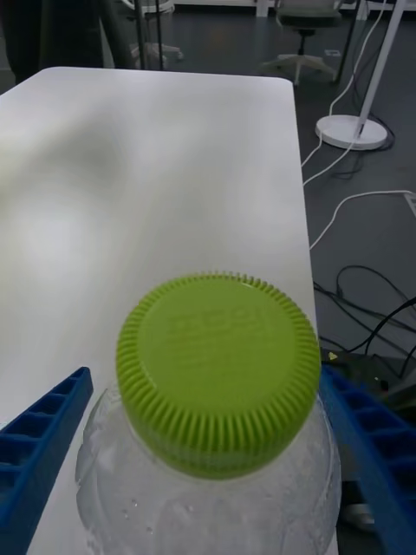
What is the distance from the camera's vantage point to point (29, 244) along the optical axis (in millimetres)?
375

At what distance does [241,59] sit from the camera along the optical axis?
138.40 inches

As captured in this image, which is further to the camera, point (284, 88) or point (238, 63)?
point (238, 63)

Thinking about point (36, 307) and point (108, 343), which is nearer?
point (108, 343)

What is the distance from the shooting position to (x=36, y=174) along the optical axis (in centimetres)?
47.8

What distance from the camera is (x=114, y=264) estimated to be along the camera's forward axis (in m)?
0.353

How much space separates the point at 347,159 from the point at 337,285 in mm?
1072

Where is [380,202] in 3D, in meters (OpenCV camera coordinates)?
(0.881, -0.389, 1.711)

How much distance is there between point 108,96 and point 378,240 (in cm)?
127.6

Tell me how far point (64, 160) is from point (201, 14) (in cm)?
612.9

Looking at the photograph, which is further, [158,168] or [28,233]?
[158,168]

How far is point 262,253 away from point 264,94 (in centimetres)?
49.4

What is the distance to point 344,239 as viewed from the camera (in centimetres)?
151.3

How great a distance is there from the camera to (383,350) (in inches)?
44.19

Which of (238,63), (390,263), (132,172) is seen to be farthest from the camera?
(238,63)

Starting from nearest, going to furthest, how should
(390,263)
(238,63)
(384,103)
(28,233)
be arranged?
(28,233) < (390,263) < (384,103) < (238,63)

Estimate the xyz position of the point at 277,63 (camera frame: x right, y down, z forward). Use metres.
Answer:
(0.654, -1.979, 3.101)

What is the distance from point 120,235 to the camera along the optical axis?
1.268 feet

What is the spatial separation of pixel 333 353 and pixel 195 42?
4.343m

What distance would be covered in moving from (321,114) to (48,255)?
2655mm

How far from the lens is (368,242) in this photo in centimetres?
150.2

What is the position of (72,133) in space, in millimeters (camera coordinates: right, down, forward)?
(-226, -245, 571)

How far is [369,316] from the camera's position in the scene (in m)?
1.223
